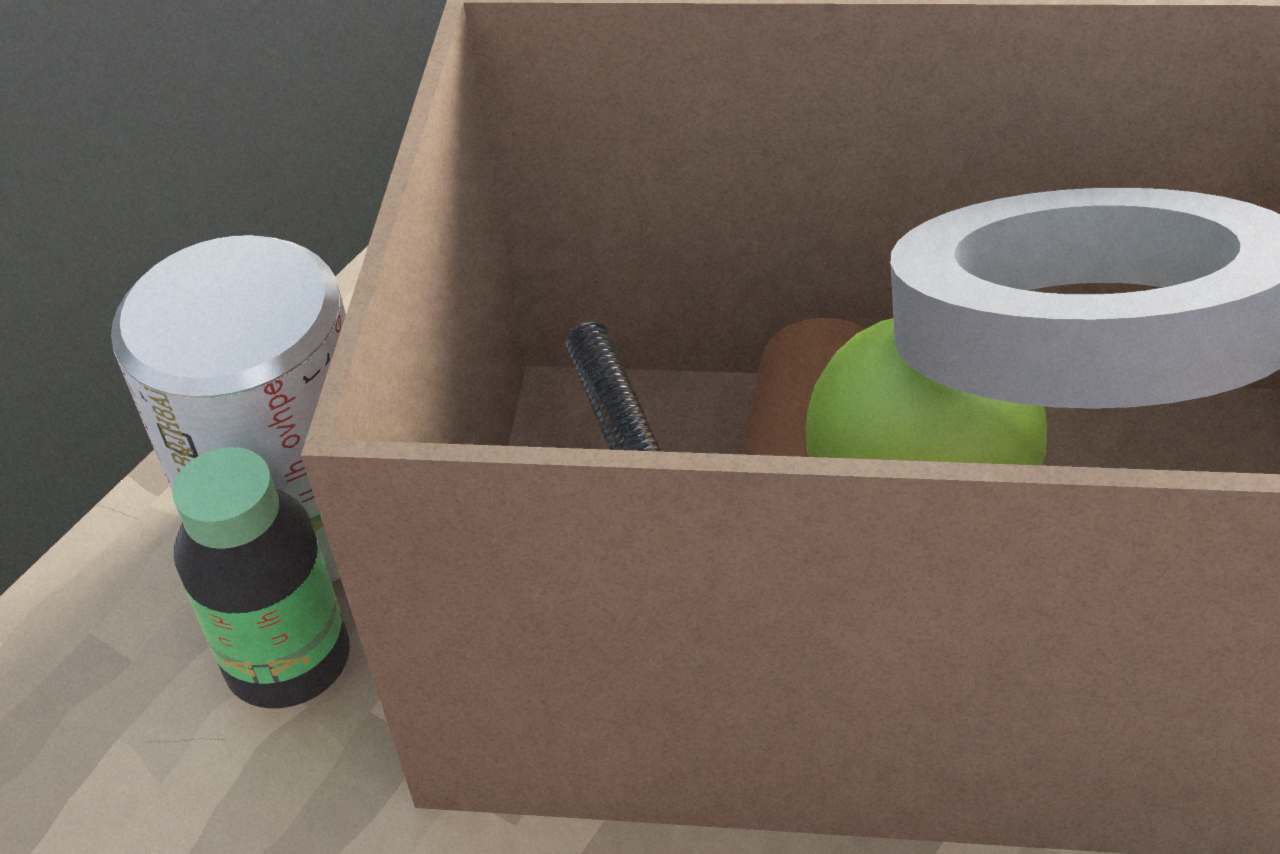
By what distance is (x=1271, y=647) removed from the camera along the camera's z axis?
0.449 m

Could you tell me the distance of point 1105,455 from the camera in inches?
25.02

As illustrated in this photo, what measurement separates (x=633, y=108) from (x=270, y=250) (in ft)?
0.425

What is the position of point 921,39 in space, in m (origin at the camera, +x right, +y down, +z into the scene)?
(0.089, -0.122, 0.556)

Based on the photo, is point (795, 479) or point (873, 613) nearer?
point (795, 479)

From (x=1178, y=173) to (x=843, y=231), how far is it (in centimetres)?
11.4

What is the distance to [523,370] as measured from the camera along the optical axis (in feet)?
2.242

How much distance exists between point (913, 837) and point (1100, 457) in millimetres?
170

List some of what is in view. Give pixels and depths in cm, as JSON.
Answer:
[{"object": "bottle", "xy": [257, 581], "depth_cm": 54.4}]

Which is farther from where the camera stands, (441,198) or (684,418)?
(684,418)

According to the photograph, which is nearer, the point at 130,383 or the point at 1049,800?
the point at 1049,800

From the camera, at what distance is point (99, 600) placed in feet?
2.060

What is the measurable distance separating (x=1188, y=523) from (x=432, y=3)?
0.934m

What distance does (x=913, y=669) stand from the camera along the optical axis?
474 mm

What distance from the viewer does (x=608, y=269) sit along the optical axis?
644 millimetres

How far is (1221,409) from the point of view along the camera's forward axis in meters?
0.646

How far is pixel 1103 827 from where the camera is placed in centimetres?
52.3

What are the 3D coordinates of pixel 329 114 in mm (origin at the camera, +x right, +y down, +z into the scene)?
(-211, -212, 1195)
